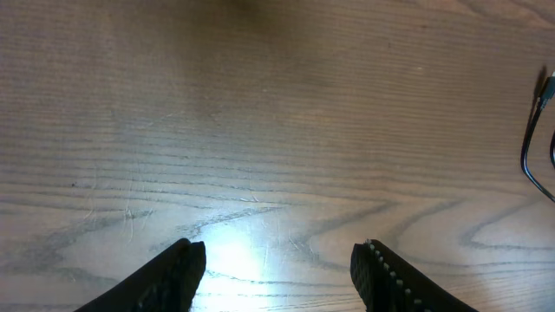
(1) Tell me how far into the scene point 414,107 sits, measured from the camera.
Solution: 26.1 centimeters.
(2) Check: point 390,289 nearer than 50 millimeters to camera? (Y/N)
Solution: N.
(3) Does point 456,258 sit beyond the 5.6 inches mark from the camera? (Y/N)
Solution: Y.
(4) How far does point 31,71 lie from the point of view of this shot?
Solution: 18.5 centimeters.
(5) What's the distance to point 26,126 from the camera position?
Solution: 19.0 centimeters.
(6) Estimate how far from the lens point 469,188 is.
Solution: 29.6 centimeters.
